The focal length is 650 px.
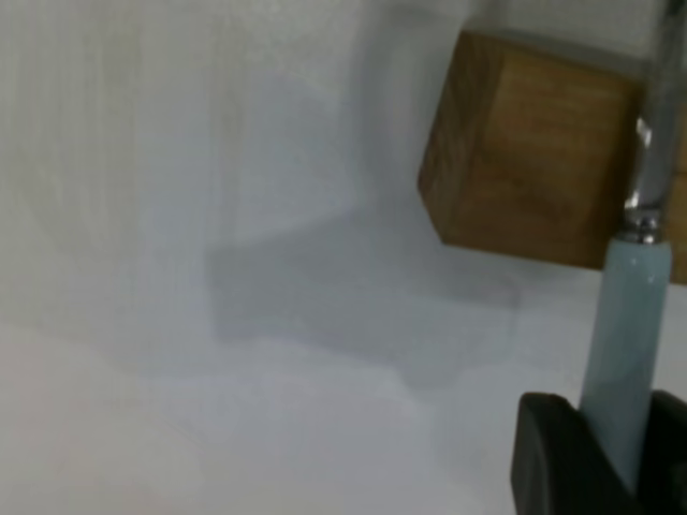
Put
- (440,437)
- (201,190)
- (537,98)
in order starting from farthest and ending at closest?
(440,437)
(201,190)
(537,98)

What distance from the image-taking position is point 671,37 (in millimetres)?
109

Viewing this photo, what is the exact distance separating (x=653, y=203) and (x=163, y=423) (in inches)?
4.73

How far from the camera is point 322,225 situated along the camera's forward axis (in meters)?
0.14

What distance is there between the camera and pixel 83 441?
6.44 inches

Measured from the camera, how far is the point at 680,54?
0.352 ft

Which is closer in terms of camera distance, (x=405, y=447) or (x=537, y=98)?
(x=537, y=98)

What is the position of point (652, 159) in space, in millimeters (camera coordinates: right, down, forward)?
(51, -17, 107)

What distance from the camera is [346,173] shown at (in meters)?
0.14

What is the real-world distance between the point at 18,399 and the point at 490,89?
5.04 inches

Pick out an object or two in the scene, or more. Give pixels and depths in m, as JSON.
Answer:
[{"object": "blue spoon", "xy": [628, 355], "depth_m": 0.108}]

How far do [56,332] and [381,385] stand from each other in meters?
0.08

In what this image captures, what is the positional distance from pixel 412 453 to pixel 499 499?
0.100 feet

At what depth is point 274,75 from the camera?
0.13m

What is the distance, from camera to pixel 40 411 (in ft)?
0.52

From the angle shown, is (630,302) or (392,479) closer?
(630,302)

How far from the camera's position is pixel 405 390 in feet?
0.53

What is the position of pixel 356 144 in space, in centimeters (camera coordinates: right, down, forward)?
(0.4, -2.4, 13.3)
